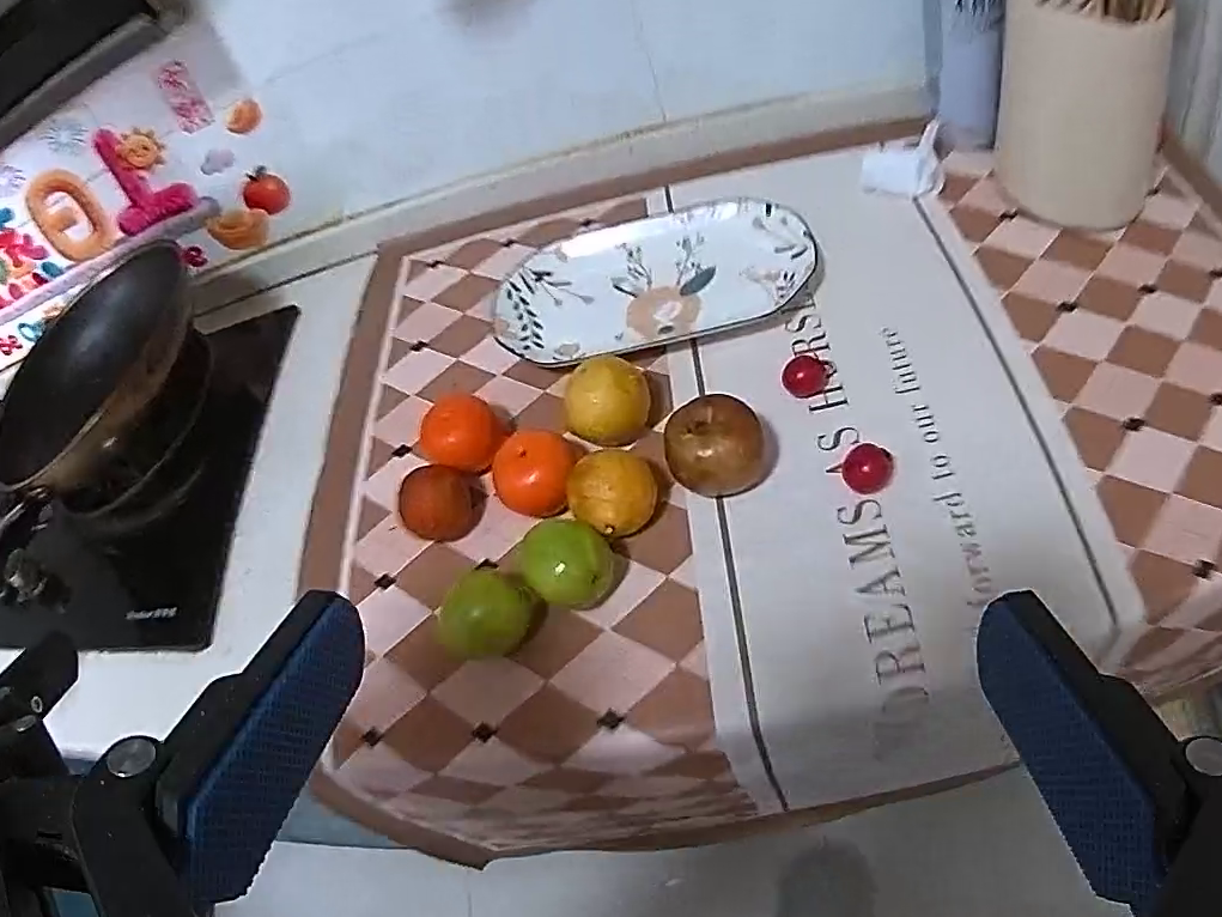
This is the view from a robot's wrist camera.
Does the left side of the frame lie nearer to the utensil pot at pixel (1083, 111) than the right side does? no
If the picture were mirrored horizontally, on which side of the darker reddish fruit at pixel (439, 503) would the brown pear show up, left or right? left
